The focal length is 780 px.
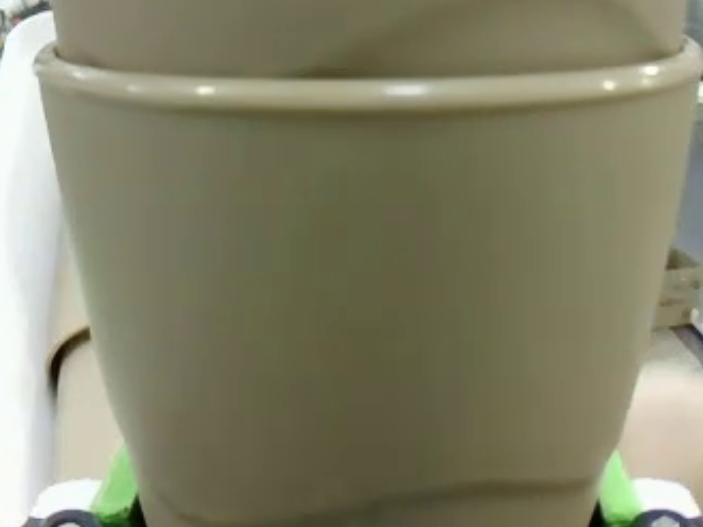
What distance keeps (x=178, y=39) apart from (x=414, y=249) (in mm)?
26

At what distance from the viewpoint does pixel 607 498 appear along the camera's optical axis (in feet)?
0.35

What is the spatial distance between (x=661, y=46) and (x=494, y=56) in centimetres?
1.9

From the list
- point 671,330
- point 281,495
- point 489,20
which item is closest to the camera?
point 489,20

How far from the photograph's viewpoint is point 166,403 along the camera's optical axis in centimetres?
7.9

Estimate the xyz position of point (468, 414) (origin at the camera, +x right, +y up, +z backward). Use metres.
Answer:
(0.011, -0.015, -0.075)

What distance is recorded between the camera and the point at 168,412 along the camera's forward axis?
0.08 meters

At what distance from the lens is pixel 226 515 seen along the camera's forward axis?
84mm

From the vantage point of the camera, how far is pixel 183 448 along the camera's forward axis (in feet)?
0.27

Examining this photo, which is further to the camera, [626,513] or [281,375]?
[626,513]

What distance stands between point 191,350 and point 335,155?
25 mm

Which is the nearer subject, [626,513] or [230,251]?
[230,251]

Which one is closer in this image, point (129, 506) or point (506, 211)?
point (506, 211)

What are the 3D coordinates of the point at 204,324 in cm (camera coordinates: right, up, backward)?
(-1.4, -0.6, -7.1)

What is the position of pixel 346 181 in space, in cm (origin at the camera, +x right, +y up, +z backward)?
(0.0, 0.7, -6.2)

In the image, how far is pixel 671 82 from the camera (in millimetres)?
66

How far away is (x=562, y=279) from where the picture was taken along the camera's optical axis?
70 millimetres

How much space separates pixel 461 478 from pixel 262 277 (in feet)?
0.10

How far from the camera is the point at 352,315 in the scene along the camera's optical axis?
68mm

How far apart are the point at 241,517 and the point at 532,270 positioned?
0.04m

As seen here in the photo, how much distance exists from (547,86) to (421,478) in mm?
42

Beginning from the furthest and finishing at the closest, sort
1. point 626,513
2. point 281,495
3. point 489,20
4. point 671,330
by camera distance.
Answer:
point 671,330
point 626,513
point 281,495
point 489,20

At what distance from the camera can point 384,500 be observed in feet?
0.26
